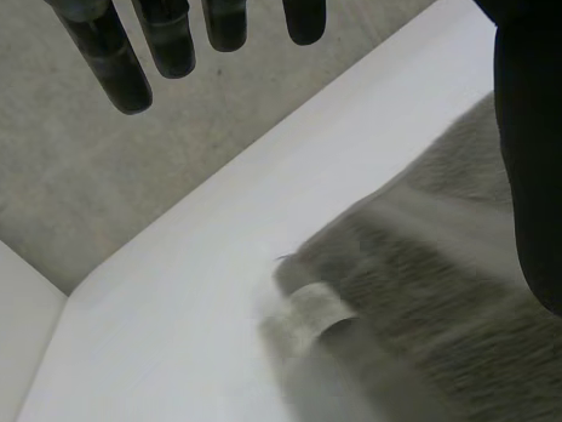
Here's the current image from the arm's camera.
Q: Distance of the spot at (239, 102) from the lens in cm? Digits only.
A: 66.0
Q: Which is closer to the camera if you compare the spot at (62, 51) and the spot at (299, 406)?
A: spot at (299, 406)
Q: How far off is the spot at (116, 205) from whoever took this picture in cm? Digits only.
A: 66.7
